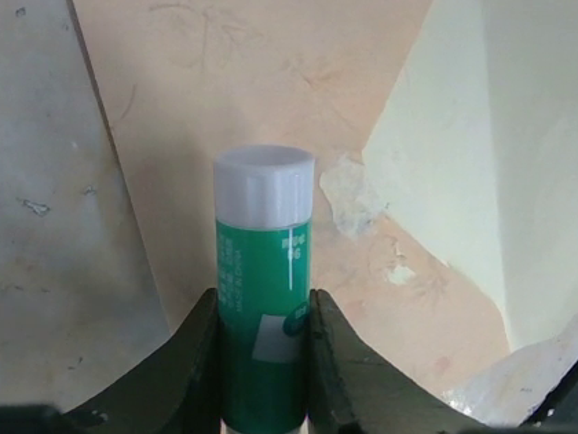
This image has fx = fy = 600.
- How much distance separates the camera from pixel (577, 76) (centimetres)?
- Maybe 20.0 cm.
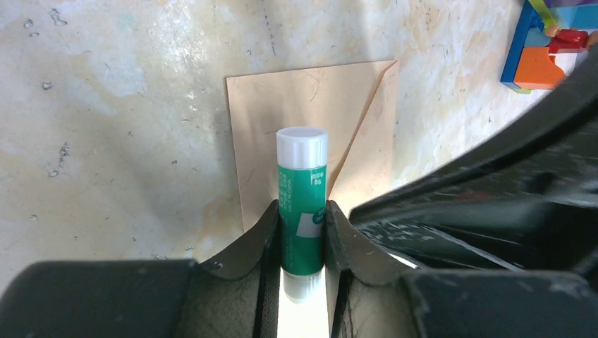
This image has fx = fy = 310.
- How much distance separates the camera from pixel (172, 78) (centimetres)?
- Maybe 10.7 cm.
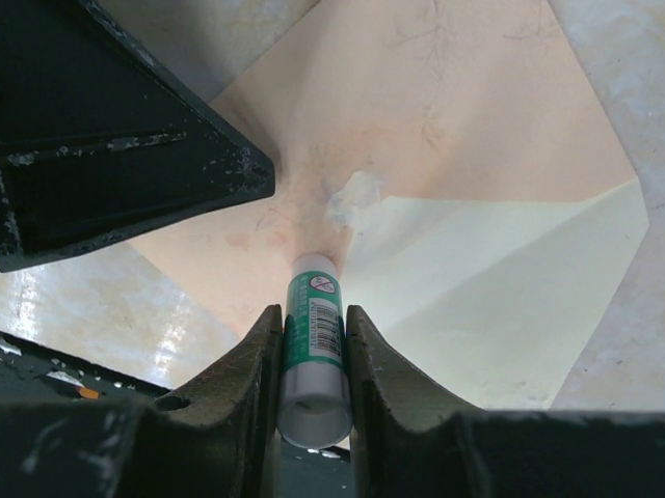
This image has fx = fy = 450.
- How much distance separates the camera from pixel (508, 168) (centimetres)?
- Maybe 15.6 cm.
